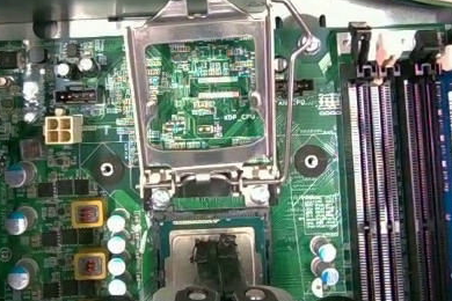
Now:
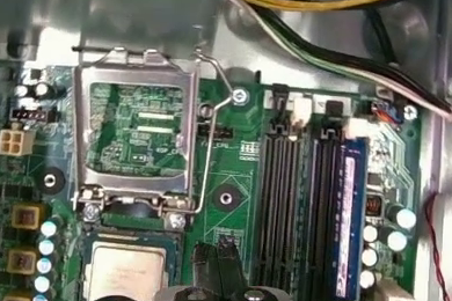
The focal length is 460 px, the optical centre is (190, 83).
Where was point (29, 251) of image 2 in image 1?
[97, 253]
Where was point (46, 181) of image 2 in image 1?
[103, 170]
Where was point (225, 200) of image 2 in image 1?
[310, 164]
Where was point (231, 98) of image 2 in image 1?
[304, 46]
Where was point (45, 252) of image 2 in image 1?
[116, 251]
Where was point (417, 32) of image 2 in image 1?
out of view
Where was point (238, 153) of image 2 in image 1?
[316, 108]
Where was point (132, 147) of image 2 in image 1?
[196, 118]
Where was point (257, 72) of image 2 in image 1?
[321, 17]
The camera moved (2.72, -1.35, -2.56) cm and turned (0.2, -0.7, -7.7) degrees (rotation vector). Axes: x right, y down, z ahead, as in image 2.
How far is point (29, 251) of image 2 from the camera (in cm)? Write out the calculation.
Match in image 1: (97, 253)
Lens distortion: small
Corrected for the turn = (97, 253) rotated by (-0.2, 0.7, 7.7) degrees = (81, 241)
Shift in x = 81 - 29 = 52 px
Pixels from centre = 81 - 190 = -109 px
Depth = (focal length * move right - pixels from centre * move ahead) / shift = (460 * 2.72 - (-109) * (-2.56)) / 52 = (1251.2 - 279.04) / 52 = 972.16 / 52 = 18.7 cm
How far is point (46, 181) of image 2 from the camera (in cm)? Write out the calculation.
Match in image 1: (103, 170)
Lens distortion: small
Corrected for the turn = (103, 170) rotated by (-0.2, 0.7, 7.7) degrees = (98, 159)
Shift in x = 98 - 46 = 52 px
Pixels from centre = 98 - 190 = -92 px
Depth = (focal length * move right - pixels from centre * move ahead) / shift = (460 * 2.72 - (-92) * (-2.56)) / 52 = (1251.2 - 235.52) / 52 = 1015.68 / 52 = 19.5 cm
